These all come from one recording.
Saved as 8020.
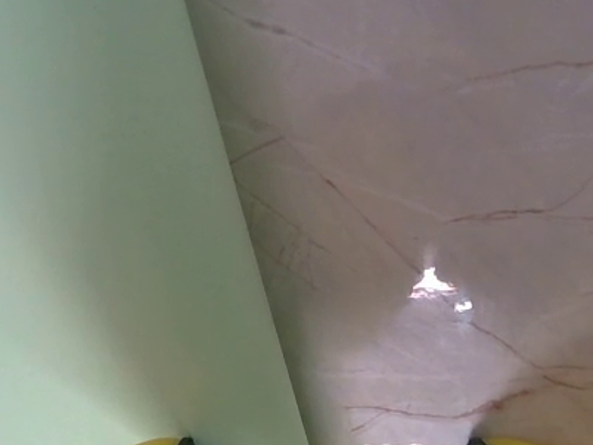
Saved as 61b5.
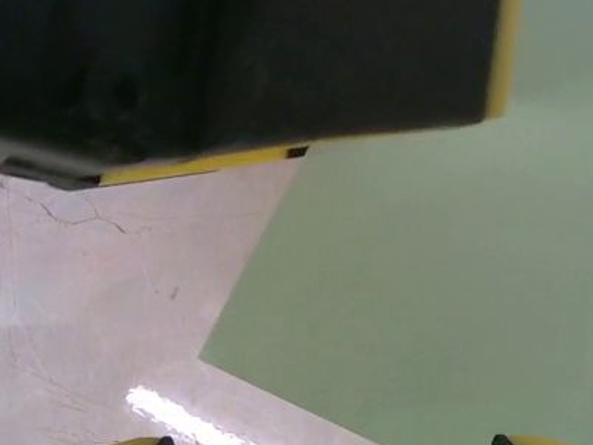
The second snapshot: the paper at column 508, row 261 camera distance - 15.2 cm.
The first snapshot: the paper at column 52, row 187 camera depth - 9.5 cm.
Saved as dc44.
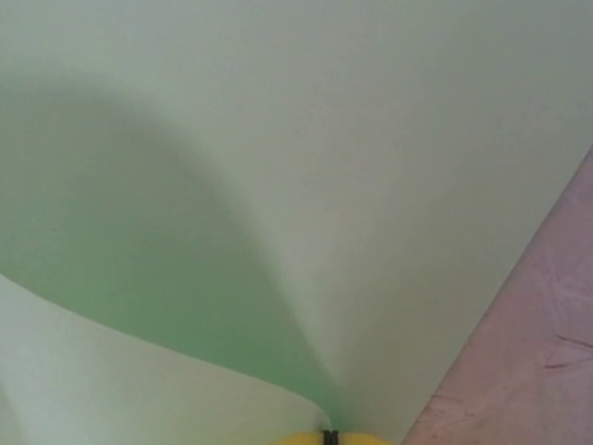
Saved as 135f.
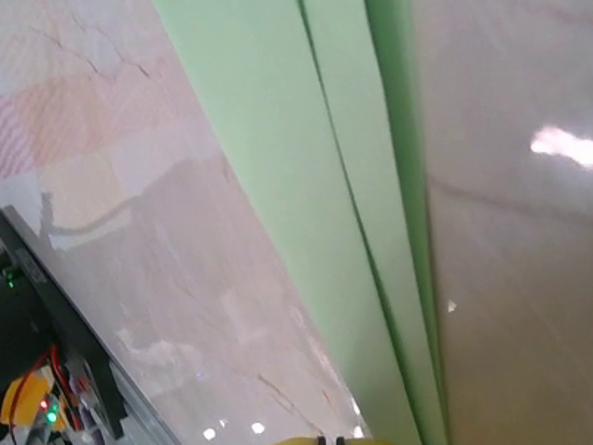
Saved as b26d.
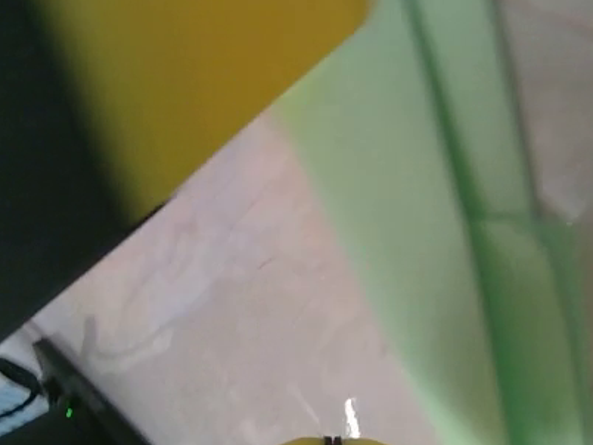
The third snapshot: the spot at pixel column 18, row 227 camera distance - 11.5 cm.
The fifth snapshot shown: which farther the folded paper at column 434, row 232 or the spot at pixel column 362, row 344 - The spot at pixel column 362, row 344.
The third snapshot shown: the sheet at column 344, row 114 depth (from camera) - 8.8 cm.
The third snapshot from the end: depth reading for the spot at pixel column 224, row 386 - 10.5 cm.
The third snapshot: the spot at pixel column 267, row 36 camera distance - 9.1 cm.
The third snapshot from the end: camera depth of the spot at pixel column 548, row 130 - 7.8 cm.
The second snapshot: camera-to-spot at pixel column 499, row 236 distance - 15.3 cm.
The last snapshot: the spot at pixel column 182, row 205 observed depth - 17.7 cm.
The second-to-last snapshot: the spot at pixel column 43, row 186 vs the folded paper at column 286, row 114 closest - The folded paper at column 286, row 114.
